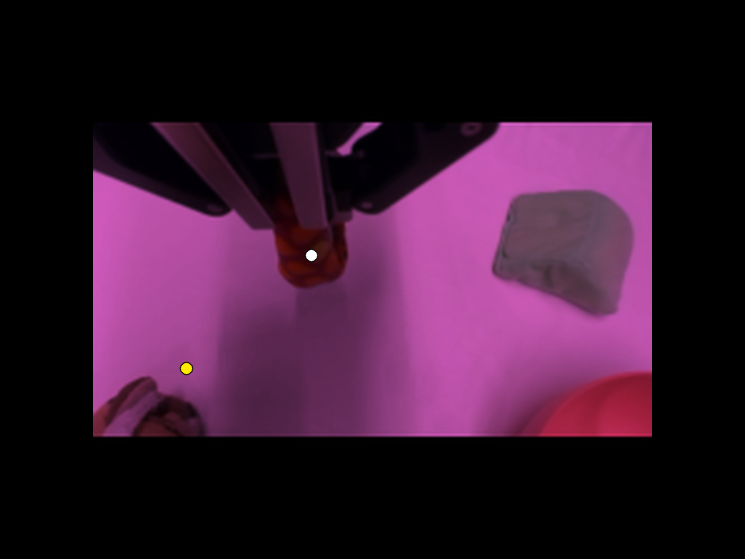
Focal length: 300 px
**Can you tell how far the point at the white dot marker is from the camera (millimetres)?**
133 mm.

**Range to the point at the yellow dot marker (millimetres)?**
Its depth is about 215 mm.

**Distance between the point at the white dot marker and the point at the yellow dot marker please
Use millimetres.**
My estimate is 153 mm.

